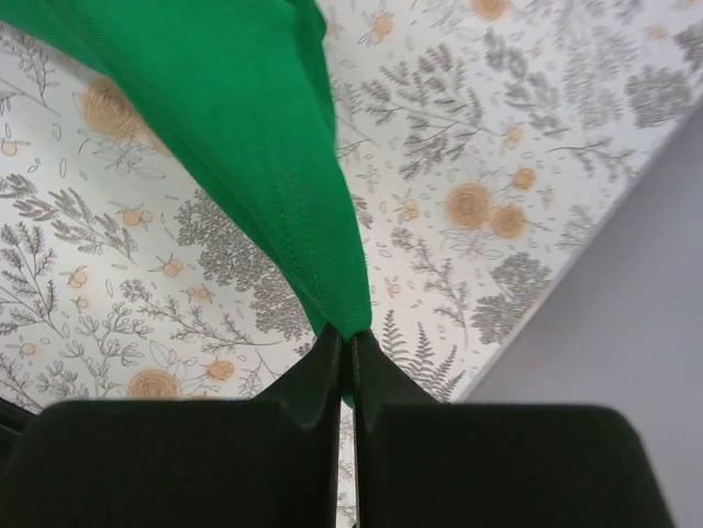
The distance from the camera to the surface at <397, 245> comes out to 36 centimeters.
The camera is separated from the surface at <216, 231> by 33 centimeters.
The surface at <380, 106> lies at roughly 33 centimeters from the camera.
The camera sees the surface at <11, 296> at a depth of 32 centimeters.
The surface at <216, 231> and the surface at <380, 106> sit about 16 centimeters from each other.
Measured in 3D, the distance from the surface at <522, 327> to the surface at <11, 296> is 42 centimeters.
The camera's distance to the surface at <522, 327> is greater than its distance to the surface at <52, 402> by 7 centimeters.
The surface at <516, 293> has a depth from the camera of 39 centimeters.
